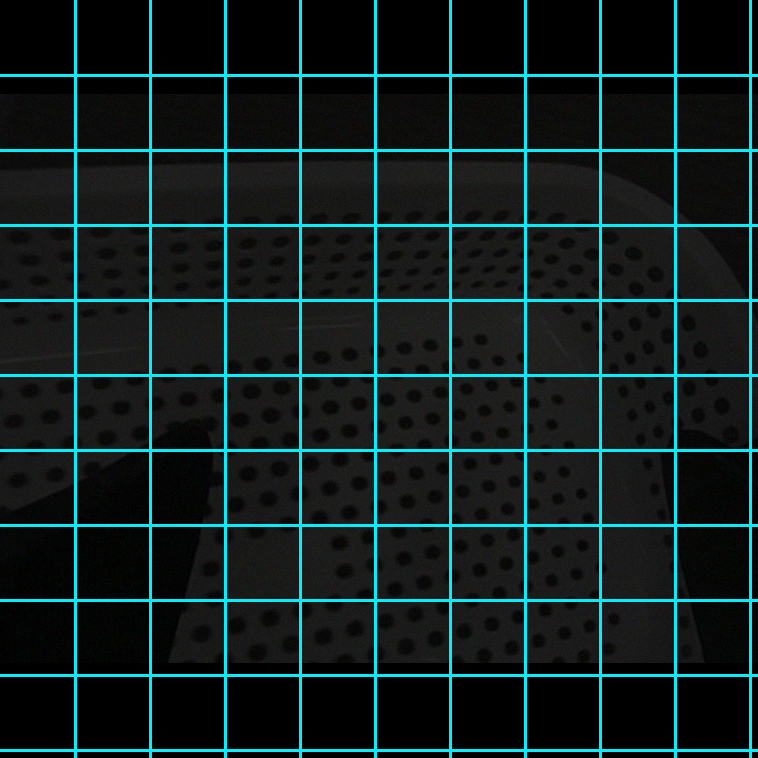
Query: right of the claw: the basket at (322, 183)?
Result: No.
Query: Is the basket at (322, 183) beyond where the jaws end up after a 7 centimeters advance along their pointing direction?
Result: Yes.
